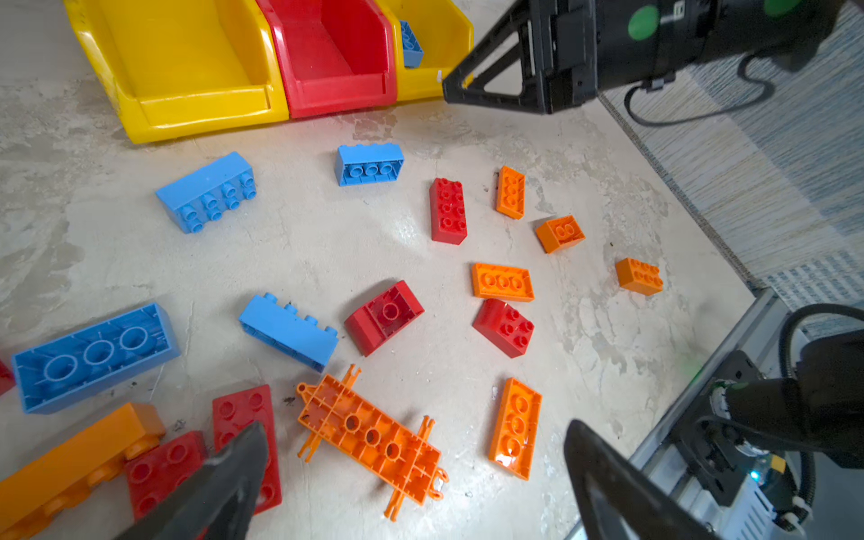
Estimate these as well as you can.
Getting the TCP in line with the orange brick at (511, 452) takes 0.075 meters right and 0.147 meters down.
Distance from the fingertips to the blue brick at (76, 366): 0.200 meters.
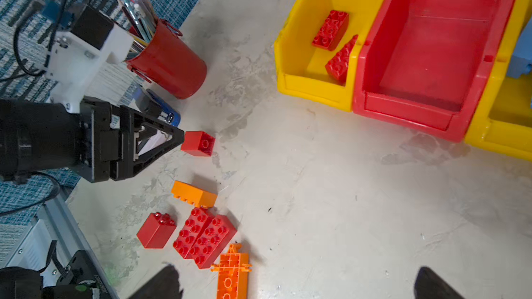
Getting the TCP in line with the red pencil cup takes 0.232 meters left and 0.024 meters up.
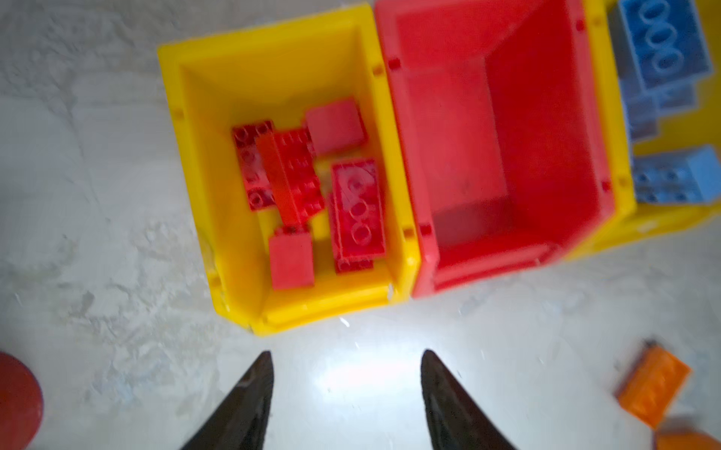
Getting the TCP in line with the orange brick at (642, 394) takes 0.271 meters right and 0.153 meters down.
